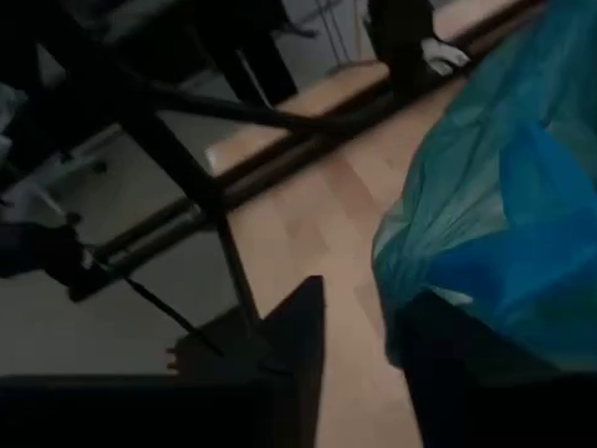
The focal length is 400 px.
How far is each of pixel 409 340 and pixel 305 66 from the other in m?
2.292

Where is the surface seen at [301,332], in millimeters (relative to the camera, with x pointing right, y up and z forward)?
(1, -20, 73)

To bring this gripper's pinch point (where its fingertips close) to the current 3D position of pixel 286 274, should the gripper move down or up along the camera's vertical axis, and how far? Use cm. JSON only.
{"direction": "down", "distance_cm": 4.7}

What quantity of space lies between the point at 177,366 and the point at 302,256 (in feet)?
3.251

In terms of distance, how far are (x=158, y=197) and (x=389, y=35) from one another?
1720mm

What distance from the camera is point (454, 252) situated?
3.91 inches

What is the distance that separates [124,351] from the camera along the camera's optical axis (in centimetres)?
149.2

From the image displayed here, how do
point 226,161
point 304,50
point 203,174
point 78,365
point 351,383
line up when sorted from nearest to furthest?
point 351,383, point 203,174, point 226,161, point 78,365, point 304,50

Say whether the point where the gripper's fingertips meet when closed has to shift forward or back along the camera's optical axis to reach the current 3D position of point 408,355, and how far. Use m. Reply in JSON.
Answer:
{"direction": "back", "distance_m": 0.020}

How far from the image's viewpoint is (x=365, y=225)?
524 millimetres

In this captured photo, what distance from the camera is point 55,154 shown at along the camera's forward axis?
8.338 feet

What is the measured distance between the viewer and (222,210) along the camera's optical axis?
25.19 inches

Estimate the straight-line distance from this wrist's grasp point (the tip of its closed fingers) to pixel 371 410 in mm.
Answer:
335

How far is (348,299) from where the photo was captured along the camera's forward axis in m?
0.474

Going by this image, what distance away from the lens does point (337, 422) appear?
401mm

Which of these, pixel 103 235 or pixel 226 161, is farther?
pixel 103 235

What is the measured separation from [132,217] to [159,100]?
5.477 feet

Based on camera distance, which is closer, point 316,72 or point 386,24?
point 386,24

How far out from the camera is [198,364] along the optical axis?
1.302 metres

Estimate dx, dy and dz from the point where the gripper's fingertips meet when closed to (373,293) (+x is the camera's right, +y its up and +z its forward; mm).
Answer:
(72, -61, 357)

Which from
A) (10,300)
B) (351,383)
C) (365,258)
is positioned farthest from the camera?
(10,300)

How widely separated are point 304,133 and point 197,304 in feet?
3.309

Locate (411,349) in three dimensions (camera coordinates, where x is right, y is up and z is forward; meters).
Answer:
(0.024, -0.027, 0.087)

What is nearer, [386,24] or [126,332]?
[386,24]

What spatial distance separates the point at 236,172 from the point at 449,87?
35.7 centimetres

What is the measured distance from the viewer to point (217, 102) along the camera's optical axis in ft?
1.722

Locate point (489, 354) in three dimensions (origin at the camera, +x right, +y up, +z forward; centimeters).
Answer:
(3.1, -2.1, 6.3)
